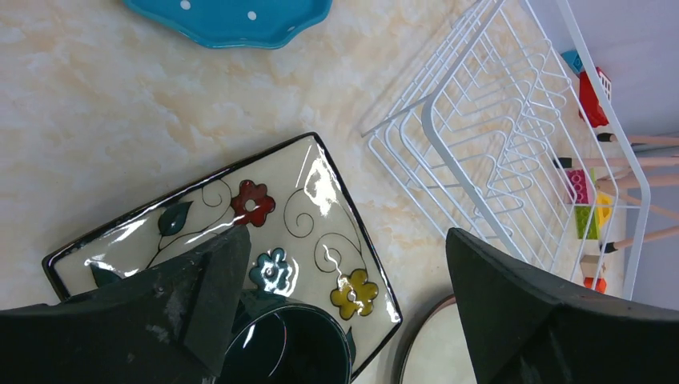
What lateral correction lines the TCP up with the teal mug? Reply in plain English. Taken left-right from the claw, the teal mug is located 4.2 centimeters to the left.
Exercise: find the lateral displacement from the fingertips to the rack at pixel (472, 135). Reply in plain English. Lining my fingers up with the rack takes a sideways move of 17.3 centimeters to the right.
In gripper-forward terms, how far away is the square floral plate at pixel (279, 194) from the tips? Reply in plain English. Measured along the approach axis, the fingertips are short of the square floral plate at pixel (279, 194) by 10.4 centimeters.
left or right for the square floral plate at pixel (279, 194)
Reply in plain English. To line up with the square floral plate at pixel (279, 194), the gripper must shift left.
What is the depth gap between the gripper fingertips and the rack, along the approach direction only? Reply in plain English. The rack lies ahead of the gripper tips, along the gripper axis, by 28.1 centimeters.
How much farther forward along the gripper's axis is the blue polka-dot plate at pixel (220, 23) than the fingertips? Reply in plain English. Along where the gripper points, the separation between its tips and the blue polka-dot plate at pixel (220, 23) is 18.6 centimeters.
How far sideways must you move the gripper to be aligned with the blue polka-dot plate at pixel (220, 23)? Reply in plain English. The sideways correction needed to align the end effector with the blue polka-dot plate at pixel (220, 23) is 9.5 centimeters to the left.
